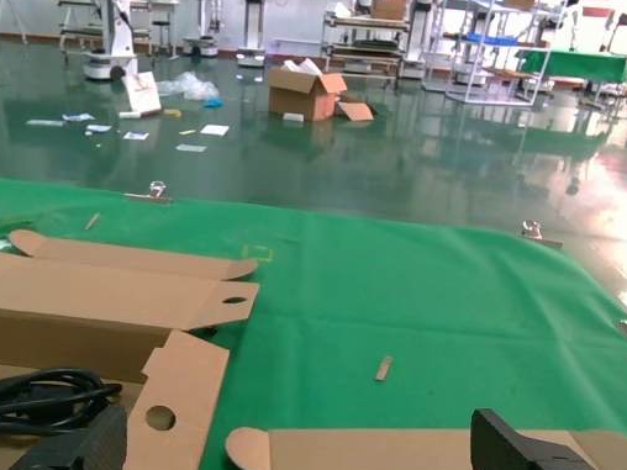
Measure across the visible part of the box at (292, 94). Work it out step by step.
True span ≈ 58.5 cm
Edge pixels: (269, 92), (334, 98)
Apparent span = sqrt((334 - 269)^2 + (98 - 92)^2) = 65 px
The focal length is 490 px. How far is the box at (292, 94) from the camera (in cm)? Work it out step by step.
Depth = focal length * true span / apparent span = 490 * 58.5 / 65 = 441.0 cm
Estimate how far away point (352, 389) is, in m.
0.42
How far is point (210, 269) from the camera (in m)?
0.58
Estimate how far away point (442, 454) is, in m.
0.36
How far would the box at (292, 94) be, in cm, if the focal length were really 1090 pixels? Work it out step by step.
Depth = focal length * true span / apparent span = 1090 * 58.5 / 65 = 981.0 cm
